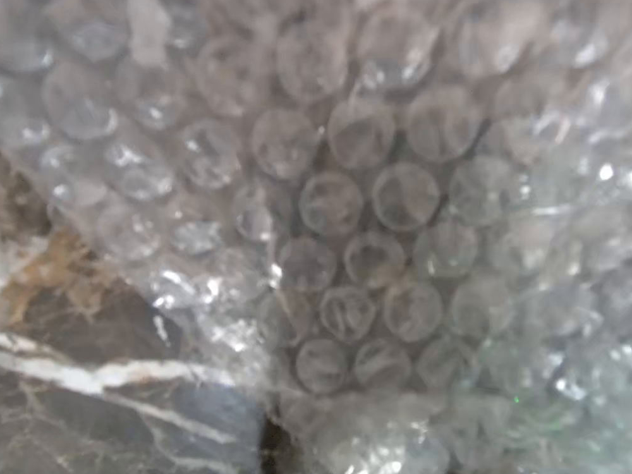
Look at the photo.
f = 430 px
Question: What's the range from the camera to the surface at (x=409, y=135)?
Answer: ~6.1 centimeters.

Question: I need to know if the surface at (x=138, y=230) is closer than 10 centimeters to the camera. (yes/no)
Answer: Yes.

Question: Depth of the surface at (x=598, y=407) from the viewer?
Answer: ~7.3 centimeters.

Question: How far is the surface at (x=409, y=135) from the surface at (x=365, y=187)?
Answer: ~1.0 centimeters.

Question: So how far away from us is the surface at (x=365, y=187) in this picture?
Answer: ~6.5 centimeters.

Question: What distance separates the surface at (x=238, y=434) from the camera?
Answer: ~9.2 centimeters.

Question: depth of the surface at (x=43, y=113)
Answer: ~6.9 centimeters.

